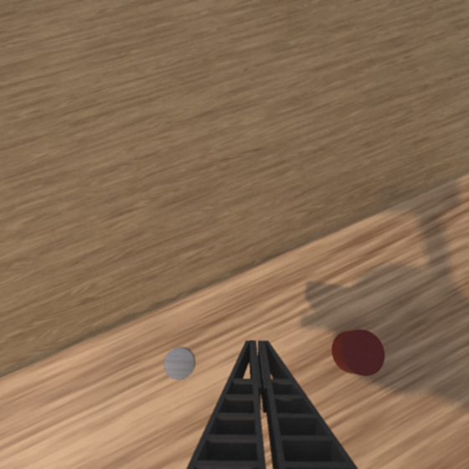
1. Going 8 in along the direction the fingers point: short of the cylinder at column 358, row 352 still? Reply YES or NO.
NO
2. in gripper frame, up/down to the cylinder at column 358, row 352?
2.1 in down
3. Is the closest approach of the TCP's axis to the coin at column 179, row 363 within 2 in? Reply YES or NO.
NO
